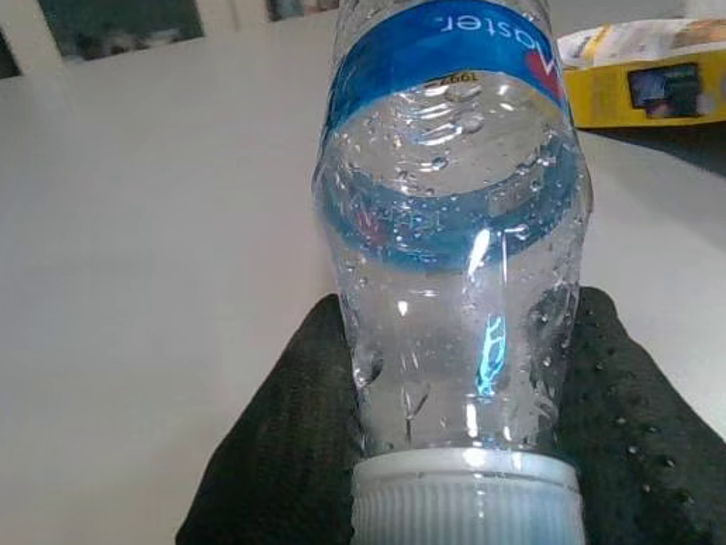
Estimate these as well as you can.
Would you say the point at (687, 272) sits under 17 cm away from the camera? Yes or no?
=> no
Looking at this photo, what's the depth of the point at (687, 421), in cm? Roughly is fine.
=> 6 cm
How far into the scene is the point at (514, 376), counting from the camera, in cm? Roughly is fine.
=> 7 cm
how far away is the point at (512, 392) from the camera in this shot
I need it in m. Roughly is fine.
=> 0.07 m
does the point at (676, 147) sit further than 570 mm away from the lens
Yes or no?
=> no
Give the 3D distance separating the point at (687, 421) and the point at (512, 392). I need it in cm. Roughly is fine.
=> 2 cm
